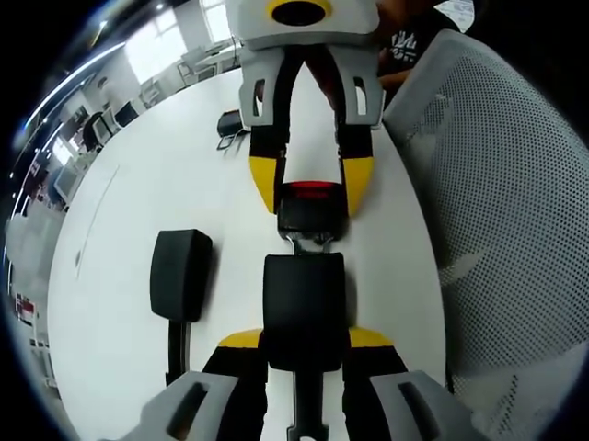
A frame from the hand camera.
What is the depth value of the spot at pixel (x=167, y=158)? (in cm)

About 24.4 cm

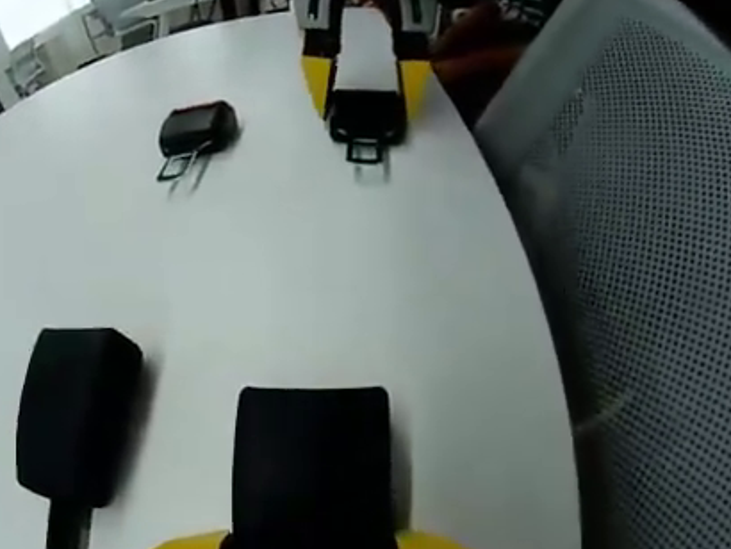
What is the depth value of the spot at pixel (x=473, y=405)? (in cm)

About 14.1 cm

